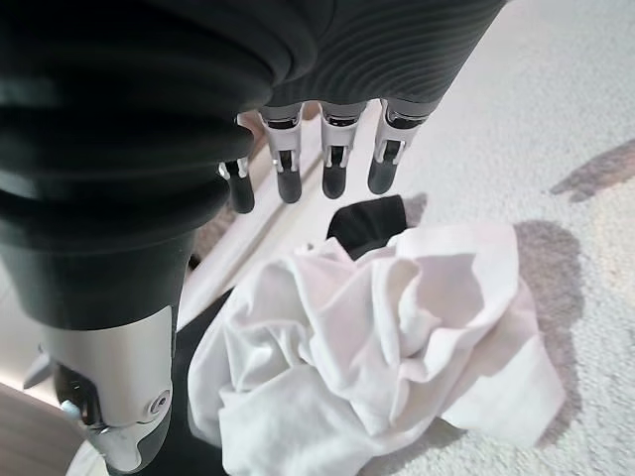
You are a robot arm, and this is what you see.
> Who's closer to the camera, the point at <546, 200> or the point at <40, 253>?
the point at <40, 253>
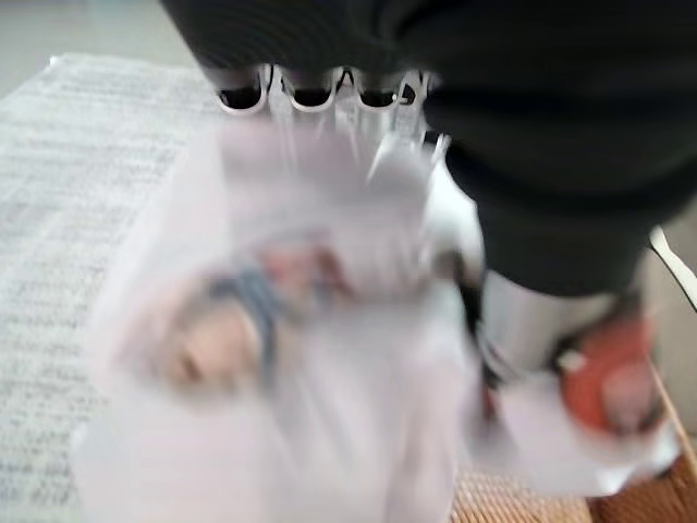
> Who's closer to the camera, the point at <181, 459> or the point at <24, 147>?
the point at <181, 459>
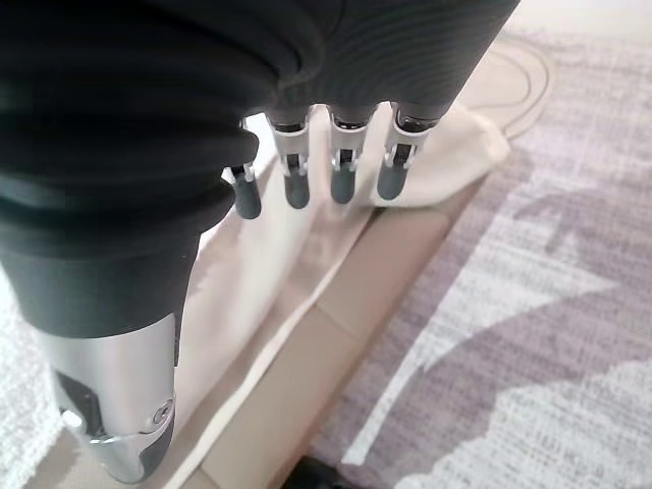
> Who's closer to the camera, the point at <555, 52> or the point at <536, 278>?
the point at <536, 278>
